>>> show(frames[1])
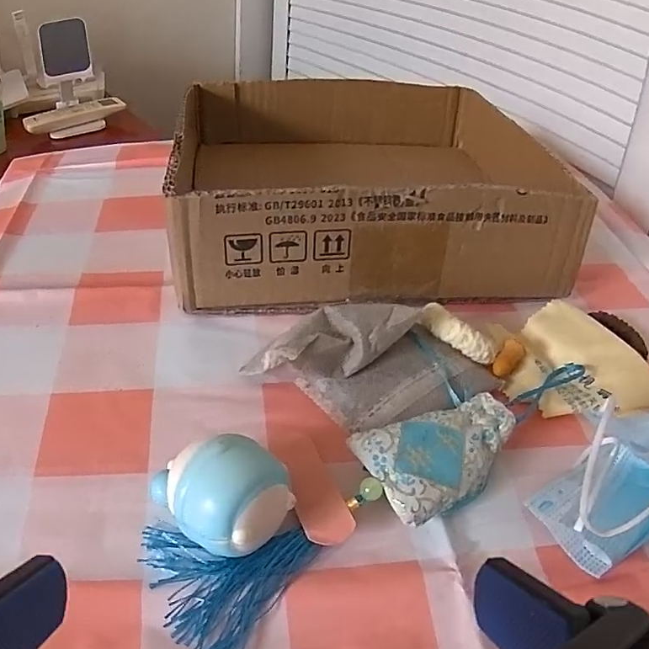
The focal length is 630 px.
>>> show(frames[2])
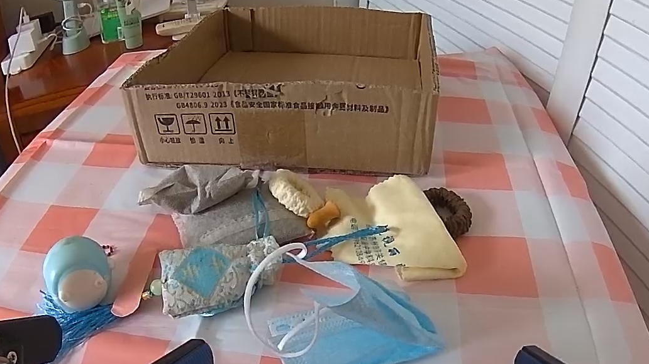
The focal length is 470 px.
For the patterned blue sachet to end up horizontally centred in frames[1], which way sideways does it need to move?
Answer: left
